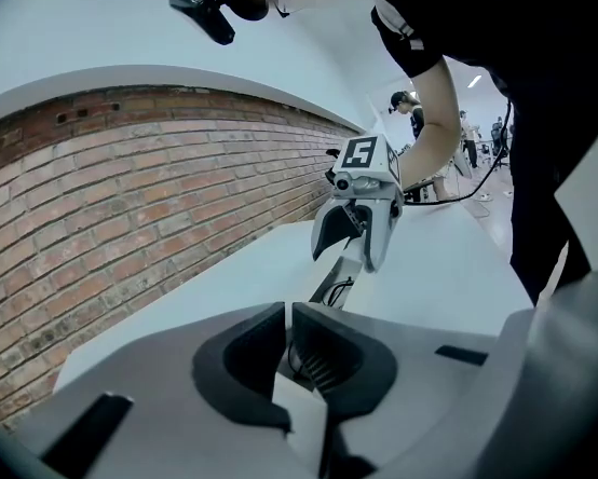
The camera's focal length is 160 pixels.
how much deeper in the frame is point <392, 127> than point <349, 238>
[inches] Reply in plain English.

Taking point <349, 238> as the reference, point <392, 127> is farther away by 69.8in.

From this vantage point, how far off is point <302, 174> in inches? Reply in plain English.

The distance between the lens and point <302, 174> is 41.3in.

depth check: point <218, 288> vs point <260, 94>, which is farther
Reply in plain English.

From the camera's viewpoint, the farther of point <218, 288> and point <260, 94> is point <260, 94>.

